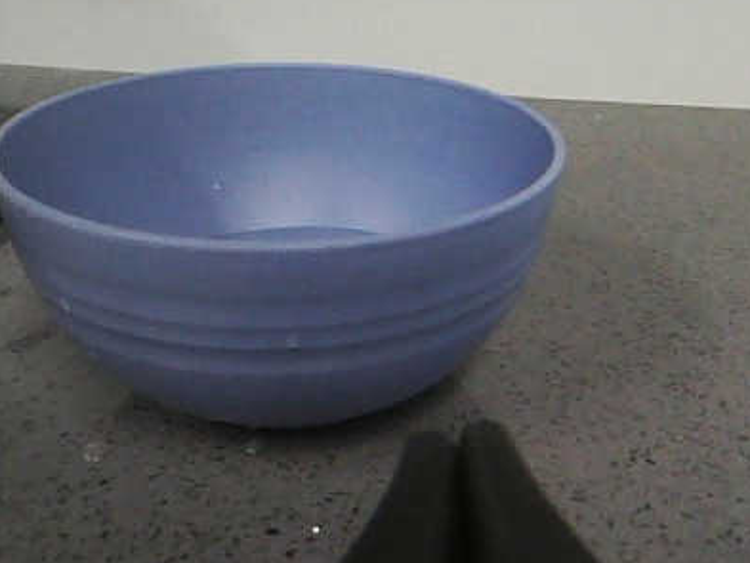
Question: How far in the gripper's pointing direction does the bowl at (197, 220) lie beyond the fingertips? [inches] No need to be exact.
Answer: Something like 8 inches.

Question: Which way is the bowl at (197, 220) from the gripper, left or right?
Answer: The answer is left.

